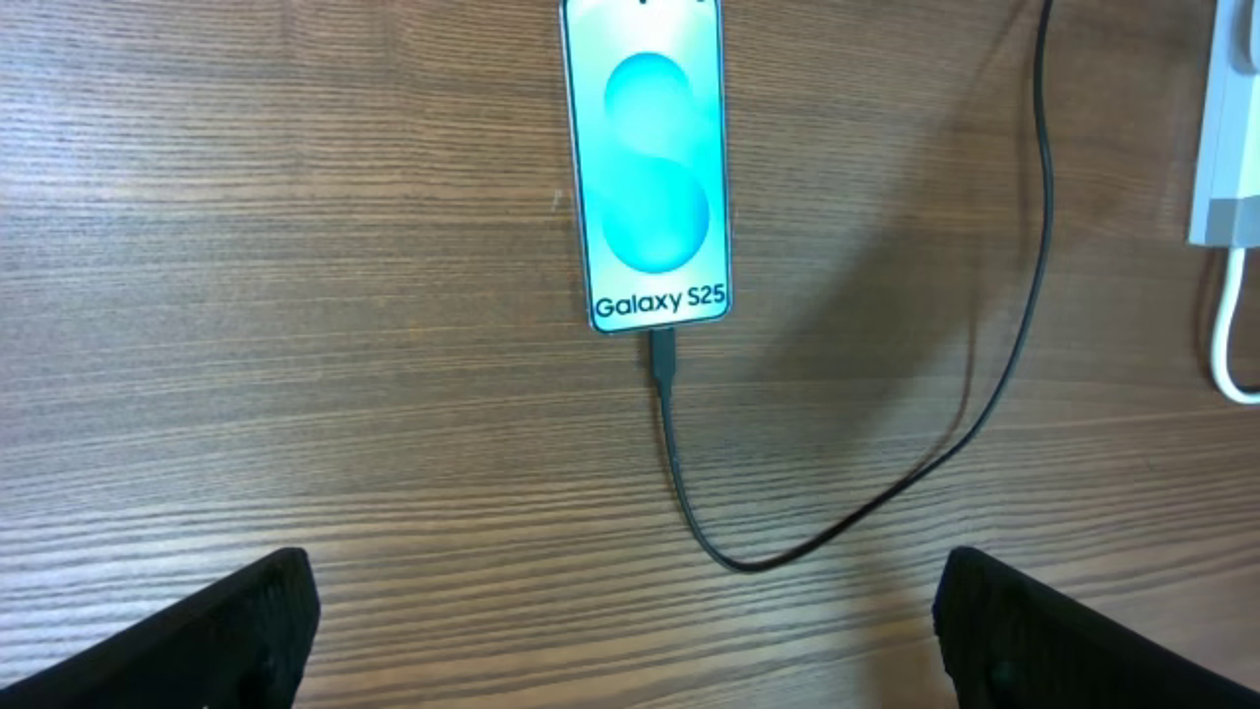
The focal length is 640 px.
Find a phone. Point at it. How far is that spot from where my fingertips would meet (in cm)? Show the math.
Where the fingertips would meet: at (624, 582), depth ≈ 9.5 cm
Phone: at (640, 42), depth ≈ 27.1 cm
Ahead = object depth - fingertip depth = 27.1 - 9.5 = 17.6 cm
Right of the fingertips ≈ 0.5 cm
Down from the fingertips ≈ -16.8 cm
Straight-line distance = sqrt(ahead^2 + right^2 + down^2) = sqrt(17.6^2 + 0.5^2 + (-16.8)^2) = 24.3 cm
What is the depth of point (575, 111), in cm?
27.2
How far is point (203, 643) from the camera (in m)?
0.071
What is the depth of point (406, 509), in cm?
29.5
